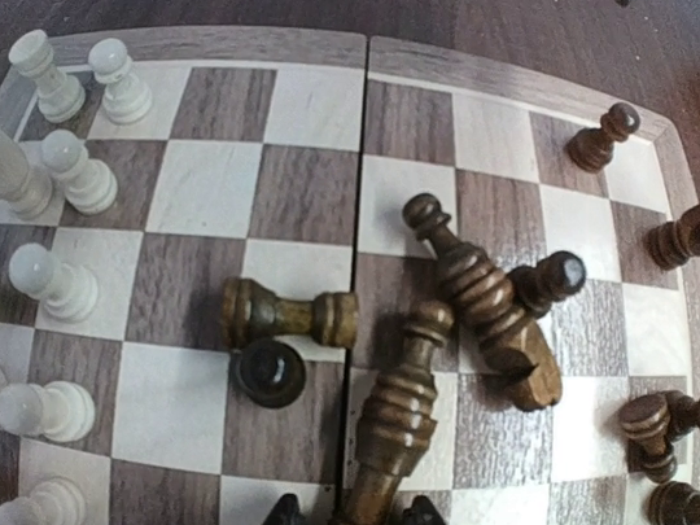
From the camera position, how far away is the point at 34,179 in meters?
0.104

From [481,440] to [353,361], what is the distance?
1.57 inches

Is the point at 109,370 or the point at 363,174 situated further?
the point at 363,174

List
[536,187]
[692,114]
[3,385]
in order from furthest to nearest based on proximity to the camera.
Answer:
[692,114] → [536,187] → [3,385]

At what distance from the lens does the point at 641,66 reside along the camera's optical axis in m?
0.204

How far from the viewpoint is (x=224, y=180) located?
11.9cm

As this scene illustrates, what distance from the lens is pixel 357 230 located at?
4.69 inches

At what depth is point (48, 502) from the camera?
7.5cm

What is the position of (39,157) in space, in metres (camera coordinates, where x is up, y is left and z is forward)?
(0.036, 0.102, 0.117)

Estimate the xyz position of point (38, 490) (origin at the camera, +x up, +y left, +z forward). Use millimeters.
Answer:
(-54, 76, 77)

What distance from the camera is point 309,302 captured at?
0.101 meters

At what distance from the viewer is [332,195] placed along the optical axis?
12.1 cm

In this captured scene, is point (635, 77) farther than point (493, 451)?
Yes

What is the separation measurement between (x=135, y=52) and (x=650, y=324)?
0.202 m

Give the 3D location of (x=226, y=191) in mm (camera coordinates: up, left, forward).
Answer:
(20, 35, 118)

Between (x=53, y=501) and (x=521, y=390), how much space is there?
0.117m

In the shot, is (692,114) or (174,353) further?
(692,114)

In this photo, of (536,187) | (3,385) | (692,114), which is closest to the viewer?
(3,385)

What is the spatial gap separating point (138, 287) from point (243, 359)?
4.6 centimetres

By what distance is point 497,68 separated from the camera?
147 mm

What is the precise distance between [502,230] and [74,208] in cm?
12.8

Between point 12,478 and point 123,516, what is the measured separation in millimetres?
37

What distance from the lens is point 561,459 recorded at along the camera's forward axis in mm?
104
